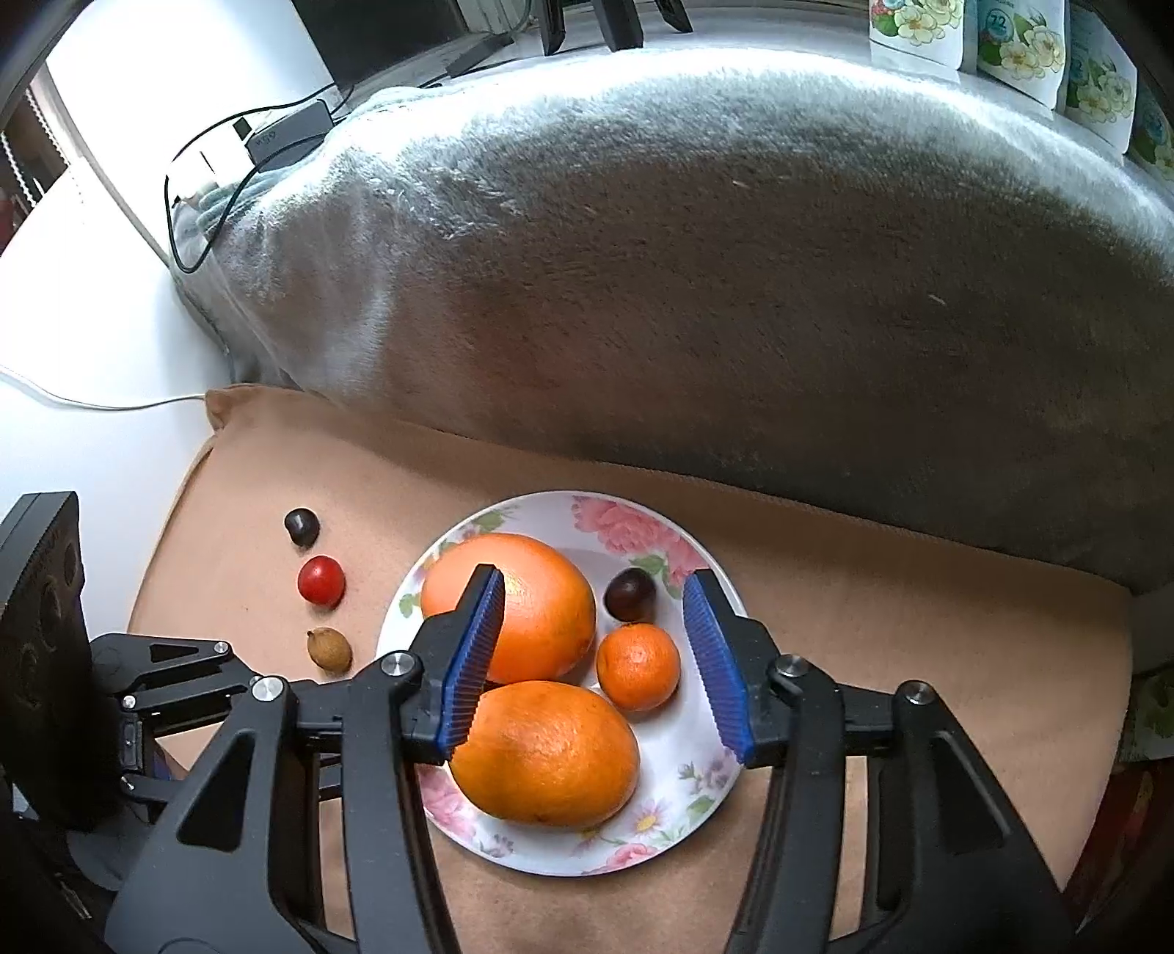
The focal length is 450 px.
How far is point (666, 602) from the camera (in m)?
0.191
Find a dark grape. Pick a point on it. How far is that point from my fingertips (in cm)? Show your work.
Where the fingertips would meet: at (594, 587), depth ≈ 12.9 cm
Dark grape: at (629, 592), depth ≈ 18.7 cm
Ahead = object depth - fingertip depth = 18.7 - 12.9 = 5.8 cm
Right of the fingertips ≈ 1.5 cm
Down from the fingertips ≈ 1.9 cm
Distance = √(ahead² + right² + down²) = √(5.8² + 1.5² + 1.9²) = 6.3 cm
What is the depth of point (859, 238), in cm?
8.1
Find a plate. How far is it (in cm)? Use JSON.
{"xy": [690, 792], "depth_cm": 14.0}
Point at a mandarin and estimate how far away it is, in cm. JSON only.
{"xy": [637, 667], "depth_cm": 16.2}
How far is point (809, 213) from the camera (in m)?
0.082
